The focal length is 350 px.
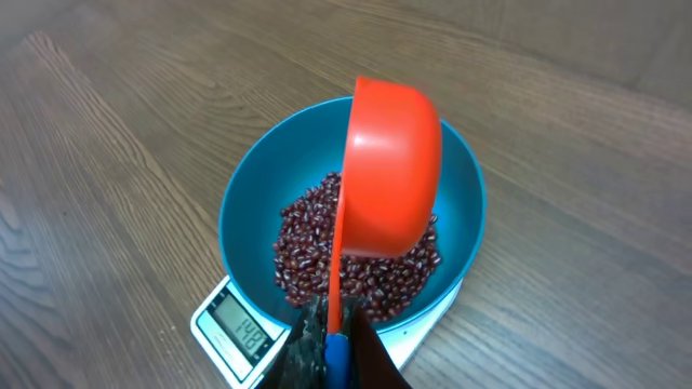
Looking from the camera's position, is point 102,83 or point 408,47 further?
point 102,83

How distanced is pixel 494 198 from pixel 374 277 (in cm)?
14.5

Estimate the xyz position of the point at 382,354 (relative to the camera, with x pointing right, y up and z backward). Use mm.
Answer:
(7, -30, -65)

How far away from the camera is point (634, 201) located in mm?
283

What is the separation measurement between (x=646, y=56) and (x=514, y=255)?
0.716 ft

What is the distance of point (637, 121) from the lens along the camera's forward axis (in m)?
0.320

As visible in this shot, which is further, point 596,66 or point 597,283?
point 596,66

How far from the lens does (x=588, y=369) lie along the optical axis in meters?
0.233

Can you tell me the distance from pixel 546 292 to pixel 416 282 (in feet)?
0.354

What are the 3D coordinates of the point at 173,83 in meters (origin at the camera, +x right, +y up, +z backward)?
(-0.238, 0.153, -0.490)

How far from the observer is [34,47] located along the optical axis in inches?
24.85

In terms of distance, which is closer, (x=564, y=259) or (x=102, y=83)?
(x=564, y=259)

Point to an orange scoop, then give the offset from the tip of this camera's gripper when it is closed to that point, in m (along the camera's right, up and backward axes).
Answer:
(391, 179), offset (0.013, 0.038, 0.004)

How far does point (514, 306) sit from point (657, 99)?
24.8 centimetres

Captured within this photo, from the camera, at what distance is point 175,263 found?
339 millimetres

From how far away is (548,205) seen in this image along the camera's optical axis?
0.970ft

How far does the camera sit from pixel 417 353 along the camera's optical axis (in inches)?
10.15

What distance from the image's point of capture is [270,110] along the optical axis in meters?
0.423
